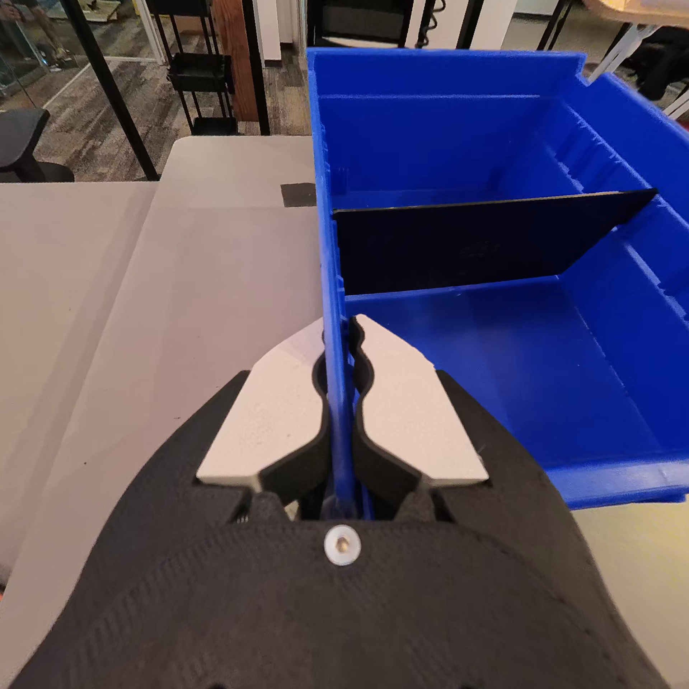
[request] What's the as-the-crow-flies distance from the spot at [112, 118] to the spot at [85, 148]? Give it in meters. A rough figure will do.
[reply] Approximately 0.5m.
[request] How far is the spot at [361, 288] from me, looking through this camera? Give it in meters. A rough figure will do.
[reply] Approximately 0.2m.
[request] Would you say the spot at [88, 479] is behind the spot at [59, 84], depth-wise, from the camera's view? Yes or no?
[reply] No.
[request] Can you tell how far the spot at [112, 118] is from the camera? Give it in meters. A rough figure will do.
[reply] Approximately 2.0m.
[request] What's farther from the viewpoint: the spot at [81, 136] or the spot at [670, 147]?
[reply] The spot at [81, 136].
